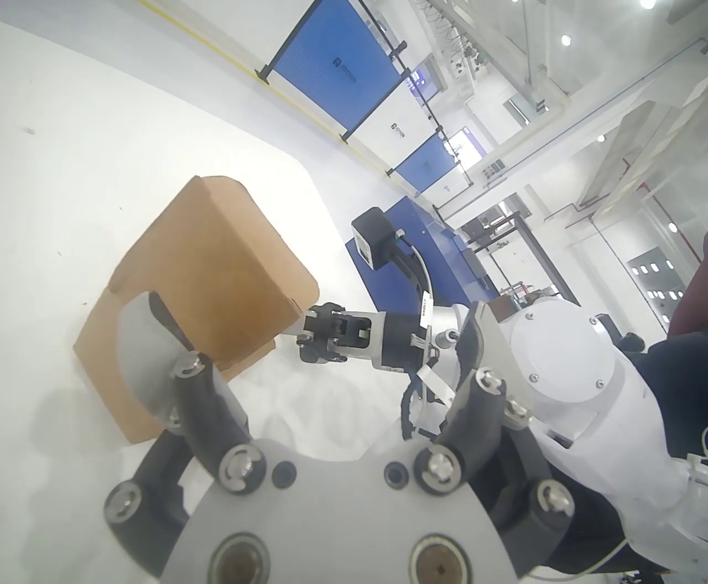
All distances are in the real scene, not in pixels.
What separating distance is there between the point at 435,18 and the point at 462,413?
6731mm

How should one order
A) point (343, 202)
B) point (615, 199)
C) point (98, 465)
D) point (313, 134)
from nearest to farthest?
point (98, 465) → point (343, 202) → point (313, 134) → point (615, 199)

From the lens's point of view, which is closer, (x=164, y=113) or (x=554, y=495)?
(x=554, y=495)

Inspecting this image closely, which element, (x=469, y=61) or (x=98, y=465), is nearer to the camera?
(x=98, y=465)

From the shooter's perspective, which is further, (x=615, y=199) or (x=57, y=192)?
(x=615, y=199)

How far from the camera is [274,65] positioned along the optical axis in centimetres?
258.2

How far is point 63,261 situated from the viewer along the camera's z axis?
0.653ft

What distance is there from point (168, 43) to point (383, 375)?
2699mm

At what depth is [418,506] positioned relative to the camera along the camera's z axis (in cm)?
5.2

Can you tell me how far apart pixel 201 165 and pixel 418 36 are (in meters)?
6.208

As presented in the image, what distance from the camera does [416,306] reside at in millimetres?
568

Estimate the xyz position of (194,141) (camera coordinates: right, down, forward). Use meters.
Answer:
(-0.226, -0.229, 0.390)

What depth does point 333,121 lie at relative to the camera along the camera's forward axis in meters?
3.398

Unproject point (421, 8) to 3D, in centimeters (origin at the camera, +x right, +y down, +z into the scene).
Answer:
(135.7, -498.9, 428.2)

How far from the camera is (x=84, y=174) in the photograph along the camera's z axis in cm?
24.4

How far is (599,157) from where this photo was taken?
205.83 inches

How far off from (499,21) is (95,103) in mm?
6936

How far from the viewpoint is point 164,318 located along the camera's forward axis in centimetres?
9.0

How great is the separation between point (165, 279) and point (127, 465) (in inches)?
5.86

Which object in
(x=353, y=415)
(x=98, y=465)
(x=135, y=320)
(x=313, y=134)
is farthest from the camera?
(x=313, y=134)

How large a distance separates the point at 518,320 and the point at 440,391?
8.7 centimetres

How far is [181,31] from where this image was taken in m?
1.975

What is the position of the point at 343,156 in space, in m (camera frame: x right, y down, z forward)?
(-0.001, -1.753, 3.392)
